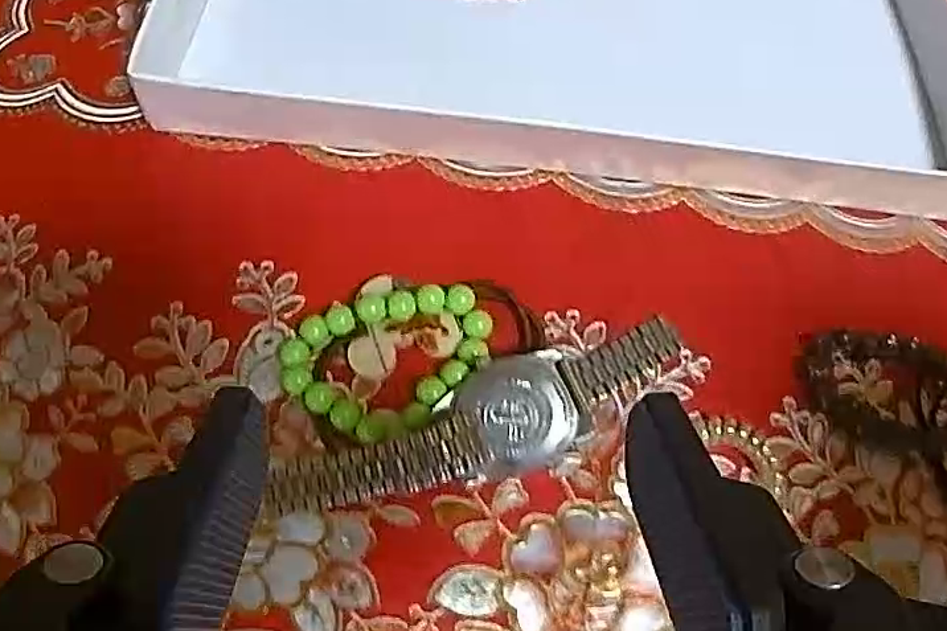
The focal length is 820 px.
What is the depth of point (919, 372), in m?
0.257
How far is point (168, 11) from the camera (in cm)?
30.3
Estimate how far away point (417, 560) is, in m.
0.224
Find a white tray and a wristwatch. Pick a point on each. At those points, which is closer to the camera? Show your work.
White tray: at (802, 60), depth: about 33.2 cm
Wristwatch: at (516, 413), depth: about 23.3 cm
Comparison: 23.3 < 33.2
Closer: wristwatch
